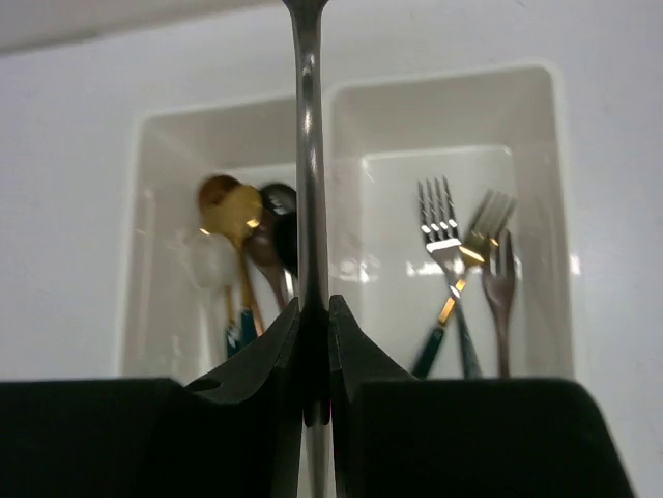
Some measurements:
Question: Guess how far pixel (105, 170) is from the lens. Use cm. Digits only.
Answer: 41

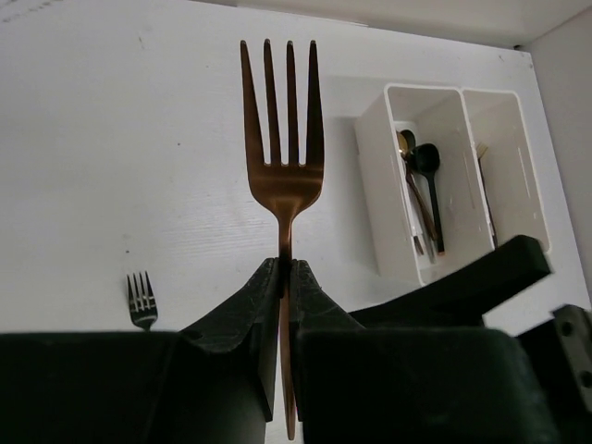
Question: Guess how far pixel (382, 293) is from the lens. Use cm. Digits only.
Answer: 52

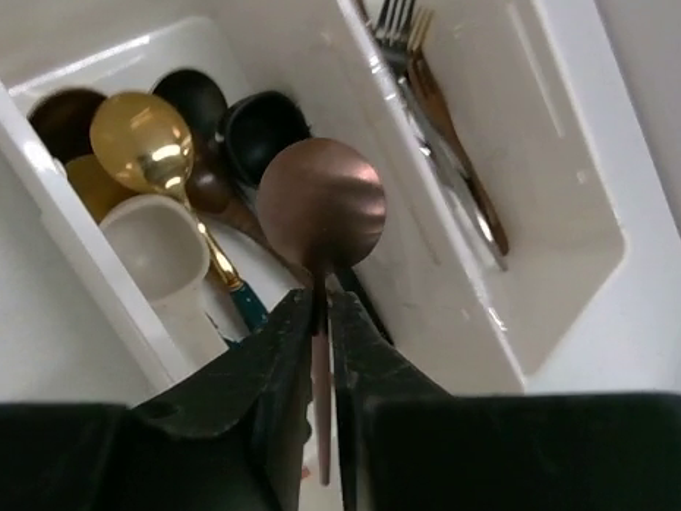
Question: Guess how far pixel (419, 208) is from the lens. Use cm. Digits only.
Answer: 27

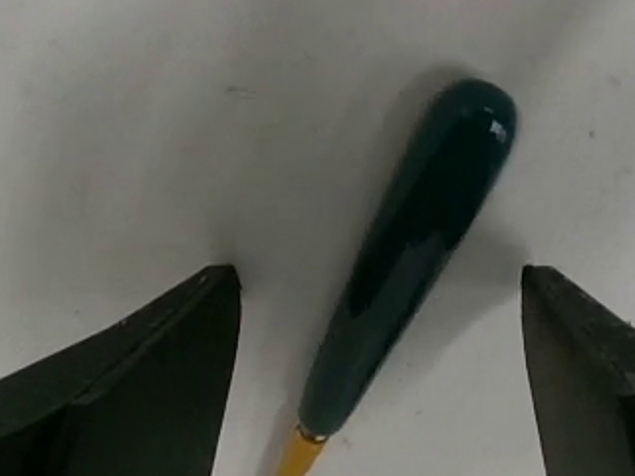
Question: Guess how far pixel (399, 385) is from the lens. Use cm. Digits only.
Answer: 17

